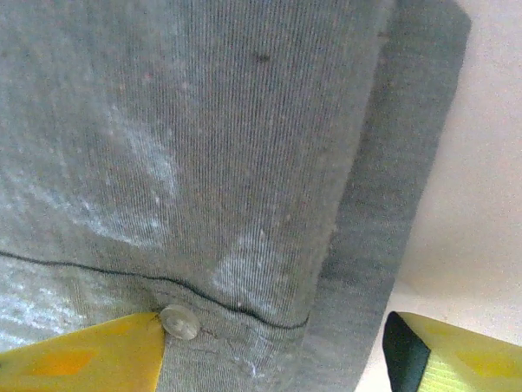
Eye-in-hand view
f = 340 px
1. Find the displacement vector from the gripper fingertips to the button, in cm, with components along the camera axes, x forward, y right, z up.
[-0.1, -2.7, 0.3]
